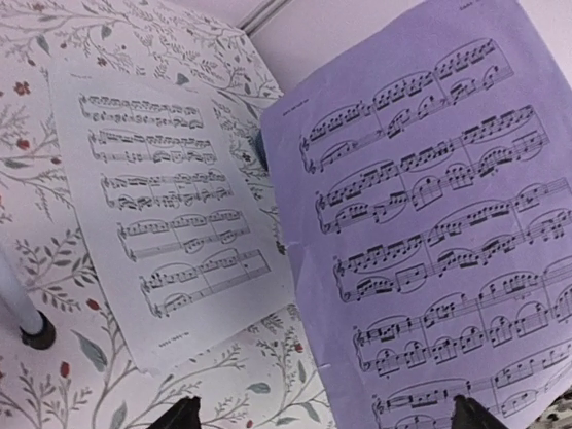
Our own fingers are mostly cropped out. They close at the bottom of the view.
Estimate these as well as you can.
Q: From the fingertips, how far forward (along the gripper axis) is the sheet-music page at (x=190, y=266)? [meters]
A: 0.181 m
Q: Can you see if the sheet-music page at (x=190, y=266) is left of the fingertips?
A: yes
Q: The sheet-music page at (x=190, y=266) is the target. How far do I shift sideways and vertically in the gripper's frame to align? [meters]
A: left 0.114 m, then down 0.052 m
